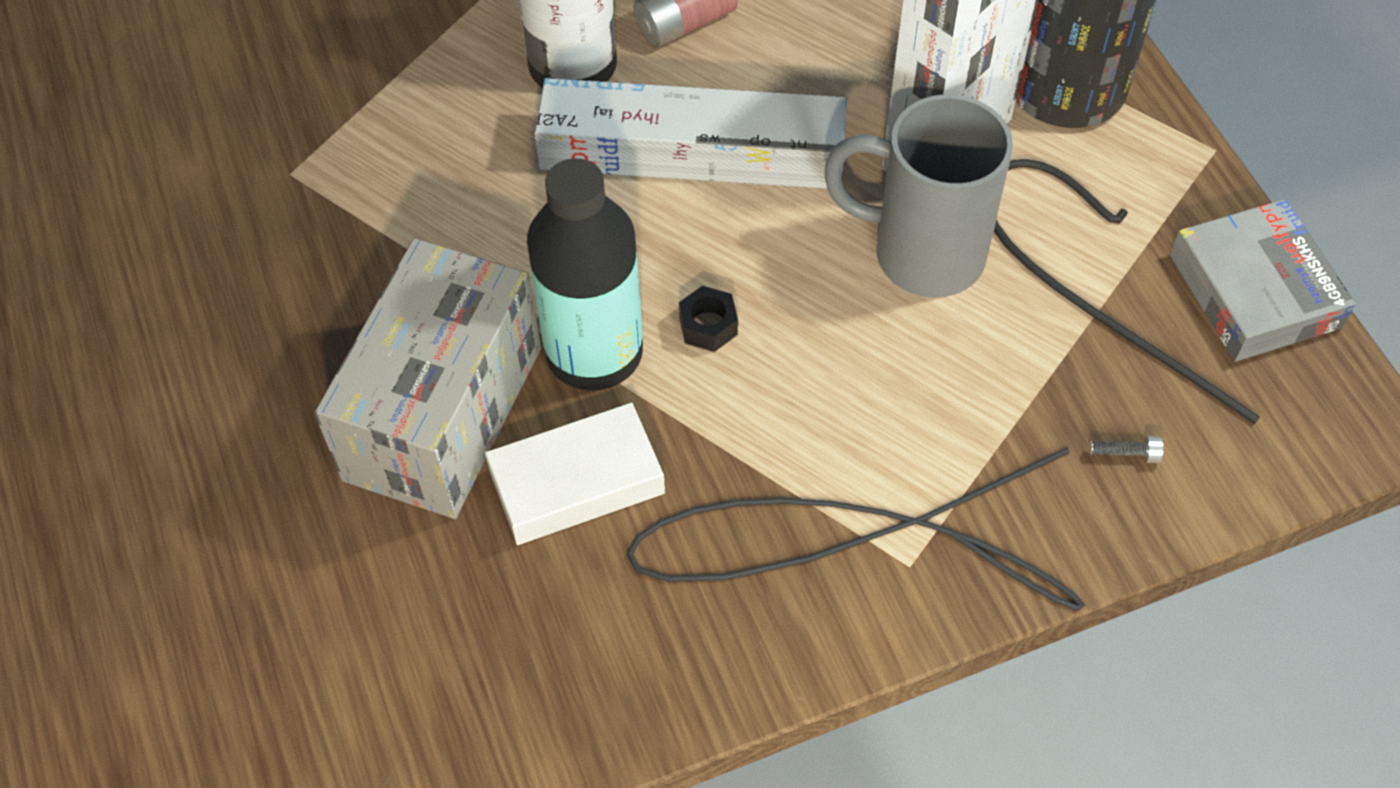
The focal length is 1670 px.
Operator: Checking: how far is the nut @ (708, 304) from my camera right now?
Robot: 98.5 centimetres.
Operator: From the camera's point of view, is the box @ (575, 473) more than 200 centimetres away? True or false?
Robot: False.
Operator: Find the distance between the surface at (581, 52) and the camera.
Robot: 105.0 centimetres.
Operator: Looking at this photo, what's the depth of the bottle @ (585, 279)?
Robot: 87.1 centimetres.
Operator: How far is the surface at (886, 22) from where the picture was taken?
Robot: 111.3 centimetres.
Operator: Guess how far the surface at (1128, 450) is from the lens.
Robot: 93.0 centimetres.
